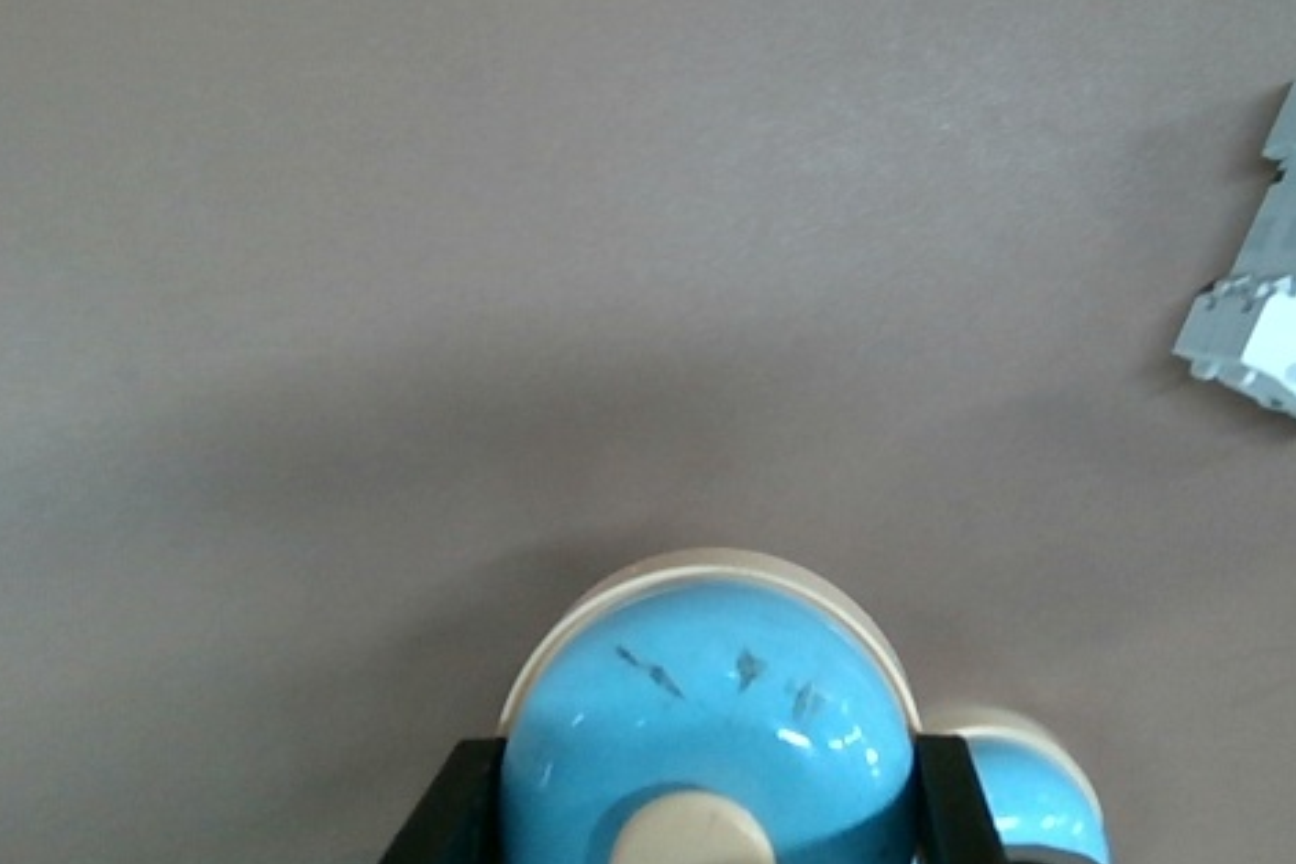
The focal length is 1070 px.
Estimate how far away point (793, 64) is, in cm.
24.8
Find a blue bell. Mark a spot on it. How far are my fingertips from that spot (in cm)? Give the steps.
Where the fingertips would meet: at (709, 783), depth ≈ 16.4 cm
Blue bell: at (700, 793), depth ≈ 12.8 cm
Ahead = object depth - fingertip depth = 12.8 - 16.4 = -3.6 cm
Right of the fingertips ≈ 0.1 cm
Down from the fingertips ≈ -1.2 cm
Total distance = √(ahead² + right² + down²) = √((-3.6)² + 0.1² + (-1.2)²) = 3.8 cm
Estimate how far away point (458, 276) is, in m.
0.25
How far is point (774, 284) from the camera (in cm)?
25.3
